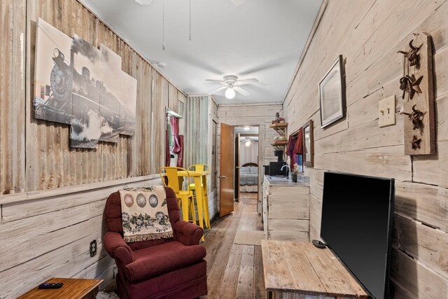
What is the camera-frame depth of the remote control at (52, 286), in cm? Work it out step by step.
Edges: (38, 285), (62, 285)
Physical size across the line of sight ≈ 16.0 cm
Apparent size = 62 − 38 = 24 px
Focal length ≈ 230 px
Distance = focal length × physical size ÷ apparent size = 230 × 16.0 ÷ 24 = 153.3 cm
